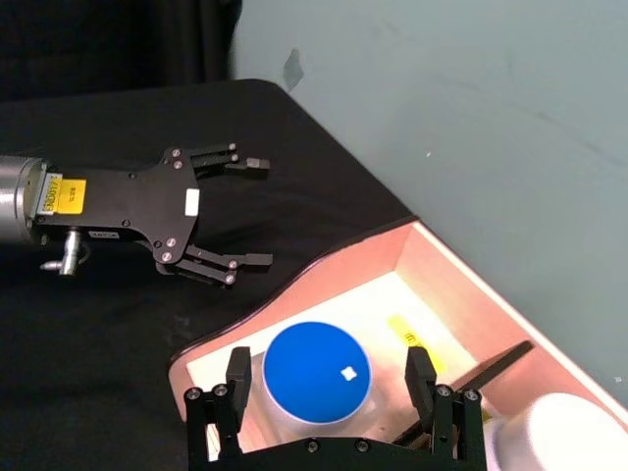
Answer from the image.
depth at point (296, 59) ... 67.0 centimeters
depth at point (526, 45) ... 34.1 centimeters
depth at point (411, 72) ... 46.2 centimeters
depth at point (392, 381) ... 24.8 centimeters
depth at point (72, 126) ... 55.3 centimeters
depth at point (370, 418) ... 22.9 centimeters
